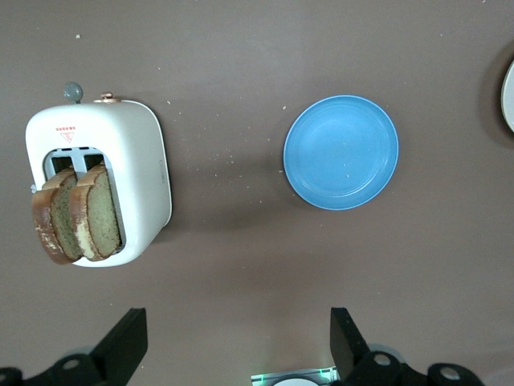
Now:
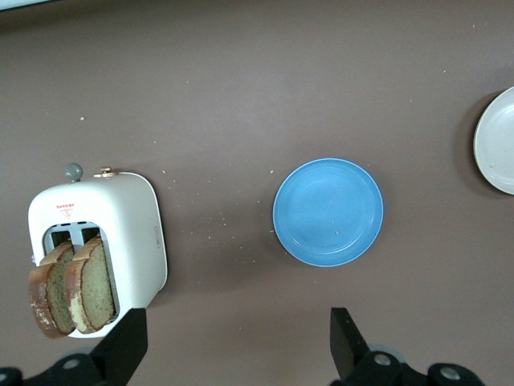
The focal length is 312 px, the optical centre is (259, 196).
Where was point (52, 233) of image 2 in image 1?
[53, 158]
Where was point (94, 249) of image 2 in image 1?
[98, 176]
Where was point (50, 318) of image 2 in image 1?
[57, 243]
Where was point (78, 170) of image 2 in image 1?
[78, 91]
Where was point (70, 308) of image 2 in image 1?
[76, 234]
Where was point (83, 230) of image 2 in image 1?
[85, 156]
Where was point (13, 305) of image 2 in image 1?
[15, 236]
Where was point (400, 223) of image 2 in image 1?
[413, 170]
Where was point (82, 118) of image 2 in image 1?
[78, 36]
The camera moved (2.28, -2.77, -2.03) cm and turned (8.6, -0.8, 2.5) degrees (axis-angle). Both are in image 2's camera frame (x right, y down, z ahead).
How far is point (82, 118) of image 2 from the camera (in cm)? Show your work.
In image 1: (78, 36)
Lens distortion: small
Without the rotation = (78, 36) rotated by (-8.6, 0.8, -2.5) degrees = (89, 99)
Parallax in y = 99 - 118 = -19 px
Pixels from centre = 99 - 196 = -97 px
Depth = (focal length * move down - pixels from centre * move ahead) / parallax = (312 * (-2.77) - (-97) * (-2.03)) / (-19) = (-864.24 - 196.91) / (-19) = -1061.15 / (-19) = 55.9 cm
